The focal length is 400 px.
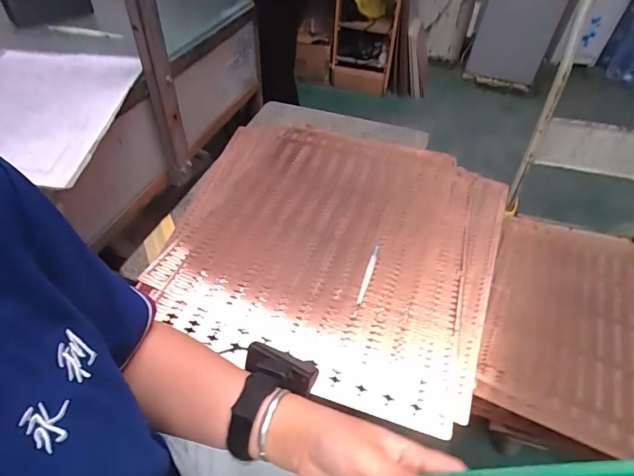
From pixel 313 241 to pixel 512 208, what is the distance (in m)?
0.77

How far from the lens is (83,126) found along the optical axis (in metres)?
0.48

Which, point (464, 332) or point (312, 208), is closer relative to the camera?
point (464, 332)

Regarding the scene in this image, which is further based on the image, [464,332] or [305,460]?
[464,332]

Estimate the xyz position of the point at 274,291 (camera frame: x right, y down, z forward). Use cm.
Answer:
(-6.0, 7.5, 57.0)

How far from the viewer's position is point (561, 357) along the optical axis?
0.80 metres

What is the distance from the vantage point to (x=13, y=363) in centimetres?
19.9

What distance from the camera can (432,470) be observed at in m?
0.27

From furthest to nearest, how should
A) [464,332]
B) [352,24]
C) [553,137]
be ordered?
[352,24] > [553,137] > [464,332]

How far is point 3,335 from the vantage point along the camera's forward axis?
0.20 m

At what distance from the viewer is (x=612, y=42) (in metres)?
2.24

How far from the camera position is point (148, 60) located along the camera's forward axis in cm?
56.9

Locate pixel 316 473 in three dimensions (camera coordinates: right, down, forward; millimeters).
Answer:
(0, 176, 303)

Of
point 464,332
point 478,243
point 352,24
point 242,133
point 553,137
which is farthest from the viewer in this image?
point 352,24

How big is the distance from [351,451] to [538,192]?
1481 mm

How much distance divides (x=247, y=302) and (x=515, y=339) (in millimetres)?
578

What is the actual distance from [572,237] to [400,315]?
755 mm

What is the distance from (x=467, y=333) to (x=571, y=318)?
0.47 metres

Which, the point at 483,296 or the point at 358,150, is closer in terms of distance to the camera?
the point at 483,296

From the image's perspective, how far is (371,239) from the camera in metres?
0.65

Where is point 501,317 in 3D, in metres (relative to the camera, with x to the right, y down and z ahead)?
(0.387, 0.168, 0.850)

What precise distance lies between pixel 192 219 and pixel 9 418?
0.51 meters

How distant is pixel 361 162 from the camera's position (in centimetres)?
79.4
